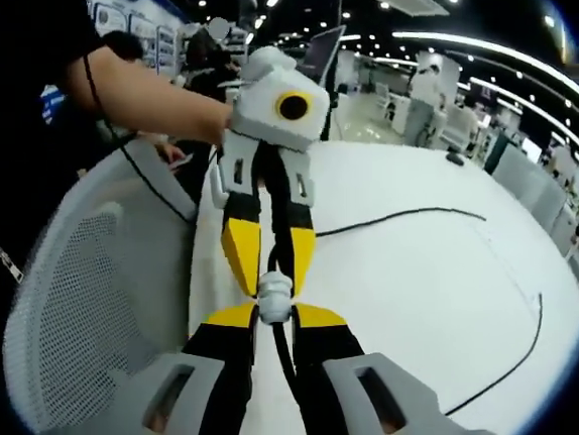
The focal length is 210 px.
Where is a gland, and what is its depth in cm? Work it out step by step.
Position in the image: (275, 295)
Opposite edges: (257, 297), (291, 297)
Size in pixels = 291 − 257 = 34 px
Physical size ≈ 1.9 cm
Distance from the camera = focal length × physical size ÷ size in pixels = 210 × 1.9 ÷ 34 = 11.7 cm
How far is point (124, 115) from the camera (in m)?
0.236
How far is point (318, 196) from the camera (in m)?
0.399
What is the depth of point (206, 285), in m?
0.242
